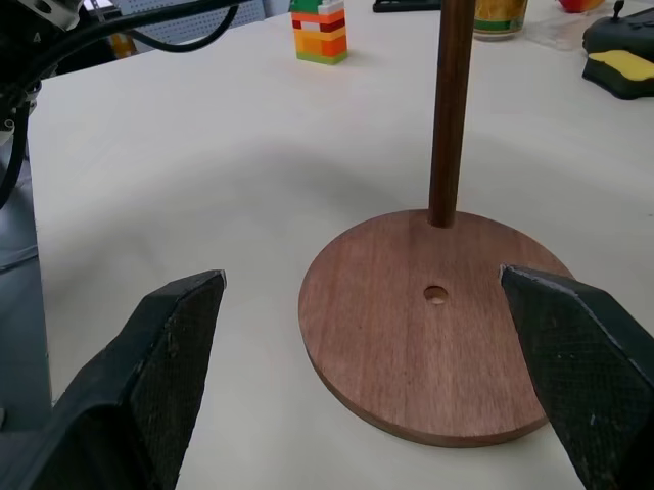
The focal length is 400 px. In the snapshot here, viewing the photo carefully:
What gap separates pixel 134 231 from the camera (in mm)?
287

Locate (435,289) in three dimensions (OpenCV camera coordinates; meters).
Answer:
(0.057, 0.023, 0.204)

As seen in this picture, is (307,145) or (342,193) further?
(307,145)

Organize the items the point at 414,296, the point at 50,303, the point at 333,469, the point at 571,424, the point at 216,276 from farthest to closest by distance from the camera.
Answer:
1. the point at 50,303
2. the point at 414,296
3. the point at 333,469
4. the point at 216,276
5. the point at 571,424

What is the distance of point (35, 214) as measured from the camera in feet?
1.054

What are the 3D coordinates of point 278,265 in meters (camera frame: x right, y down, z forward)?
(-0.026, 0.013, 0.241)

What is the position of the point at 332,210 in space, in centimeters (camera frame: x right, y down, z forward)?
(0.7, -2.3, 27.6)

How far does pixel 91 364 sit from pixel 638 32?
0.513 m

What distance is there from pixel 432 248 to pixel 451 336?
0.190 feet

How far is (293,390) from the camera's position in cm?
18.1

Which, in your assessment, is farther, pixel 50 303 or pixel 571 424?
pixel 50 303

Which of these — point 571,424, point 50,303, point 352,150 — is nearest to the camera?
point 571,424

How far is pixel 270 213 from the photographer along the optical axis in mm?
281

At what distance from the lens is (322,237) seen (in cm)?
25.5

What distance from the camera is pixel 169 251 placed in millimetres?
265

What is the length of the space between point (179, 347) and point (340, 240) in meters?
0.173

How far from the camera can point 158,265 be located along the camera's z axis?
10.07 inches

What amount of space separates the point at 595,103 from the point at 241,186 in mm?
321

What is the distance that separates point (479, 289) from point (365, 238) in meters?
0.070

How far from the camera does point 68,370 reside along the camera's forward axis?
8.11 inches

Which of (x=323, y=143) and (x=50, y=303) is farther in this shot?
(x=323, y=143)

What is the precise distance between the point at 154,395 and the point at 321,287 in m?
0.153

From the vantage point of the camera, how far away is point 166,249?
0.266m
